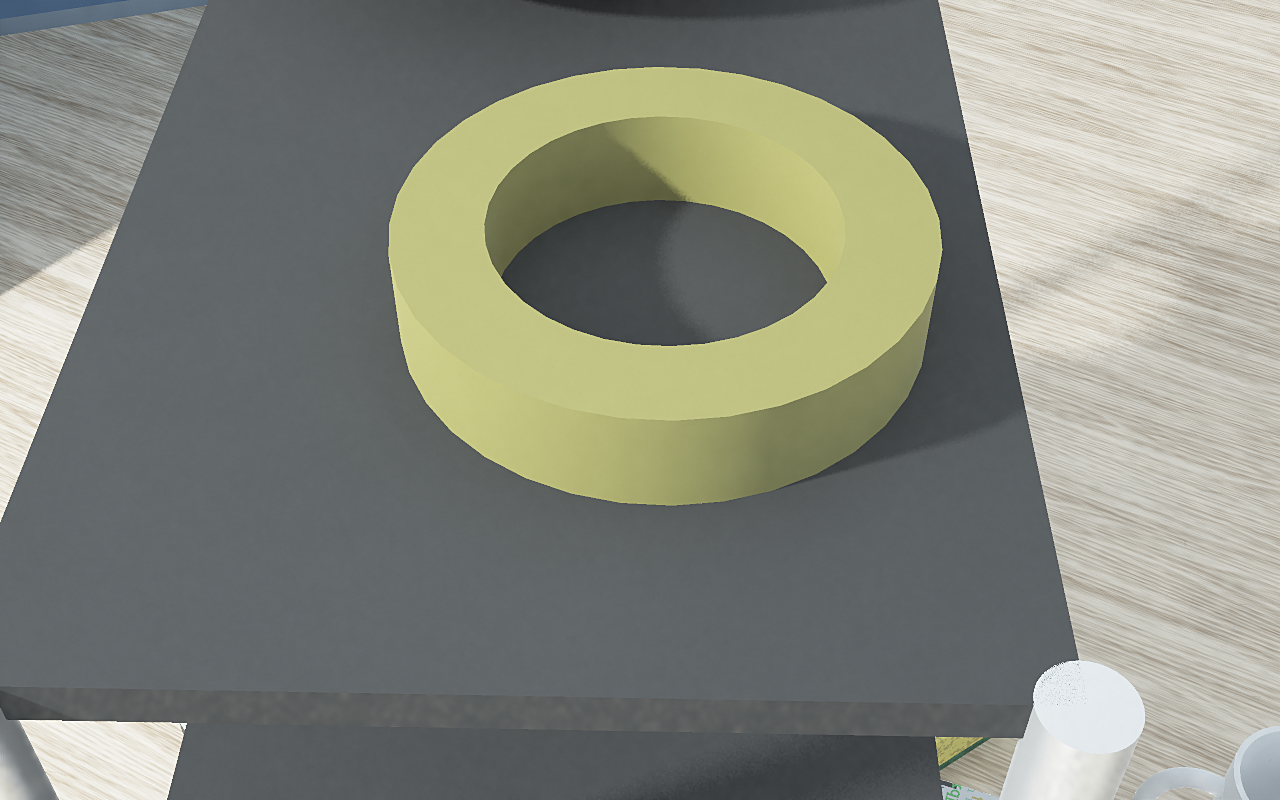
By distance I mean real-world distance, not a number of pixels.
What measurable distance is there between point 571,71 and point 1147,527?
0.709 m

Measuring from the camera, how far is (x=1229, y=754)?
2.920 ft

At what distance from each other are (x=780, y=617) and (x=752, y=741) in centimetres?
14.5

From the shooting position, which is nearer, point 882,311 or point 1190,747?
point 882,311

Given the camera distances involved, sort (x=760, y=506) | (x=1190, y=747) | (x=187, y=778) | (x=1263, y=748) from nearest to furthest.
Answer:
(x=760, y=506) → (x=187, y=778) → (x=1263, y=748) → (x=1190, y=747)

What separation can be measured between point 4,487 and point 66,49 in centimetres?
52.6

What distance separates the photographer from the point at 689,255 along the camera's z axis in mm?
359

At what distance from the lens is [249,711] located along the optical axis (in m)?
0.281

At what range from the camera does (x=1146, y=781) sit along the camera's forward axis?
790mm

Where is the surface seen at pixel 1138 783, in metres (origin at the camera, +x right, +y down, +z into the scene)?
(0.279, 0.215, 0.877)

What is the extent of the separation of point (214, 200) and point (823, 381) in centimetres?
16.2

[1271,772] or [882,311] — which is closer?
[882,311]

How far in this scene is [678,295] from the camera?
0.350 meters

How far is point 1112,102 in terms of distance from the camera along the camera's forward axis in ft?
4.393

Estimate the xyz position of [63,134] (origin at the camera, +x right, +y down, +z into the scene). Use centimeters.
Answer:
(-48.0, -22.1, 130.3)

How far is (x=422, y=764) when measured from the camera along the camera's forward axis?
1.369 ft

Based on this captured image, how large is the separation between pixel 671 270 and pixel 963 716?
12.6cm

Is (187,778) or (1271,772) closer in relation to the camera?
(187,778)

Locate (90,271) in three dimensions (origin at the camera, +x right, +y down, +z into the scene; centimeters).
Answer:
(-41.5, -9.7, 118.1)

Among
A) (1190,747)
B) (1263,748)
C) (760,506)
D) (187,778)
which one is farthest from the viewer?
(1190,747)

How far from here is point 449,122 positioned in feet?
1.298

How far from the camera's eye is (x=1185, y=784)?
773 millimetres

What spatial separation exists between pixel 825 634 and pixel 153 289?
0.171 m
